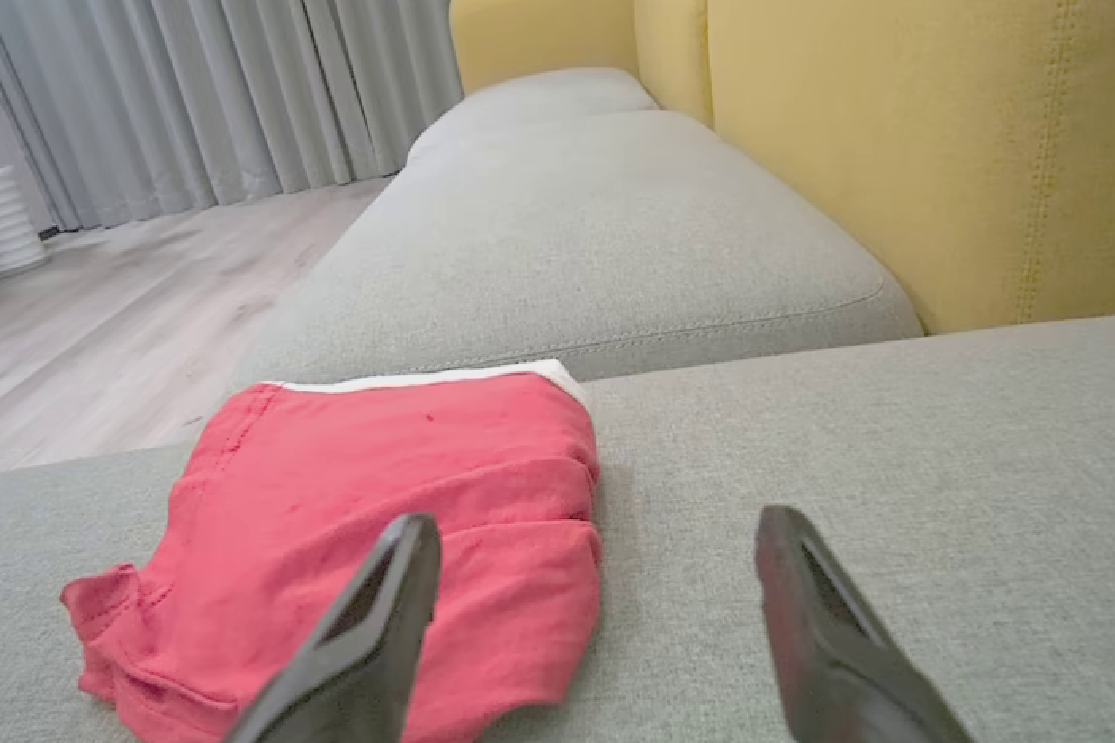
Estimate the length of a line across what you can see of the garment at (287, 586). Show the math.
Real size: about 16.3 cm
Endpoints: (66, 603), (598, 563)
Apparent size = sqrt((598 - 66)^2 + (603 - 563)^2) = 534 px
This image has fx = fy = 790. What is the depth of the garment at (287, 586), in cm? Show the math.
Depth = focal length * real size / apparent size = 790 * 16.3 / 534 = 24.1 cm
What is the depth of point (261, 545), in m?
0.232
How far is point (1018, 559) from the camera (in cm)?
23.9
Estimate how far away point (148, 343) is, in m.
1.870
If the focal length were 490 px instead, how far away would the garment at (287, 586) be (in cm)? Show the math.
Depth = focal length * real size / apparent size = 490 * 16.3 / 534 = 15.0 cm
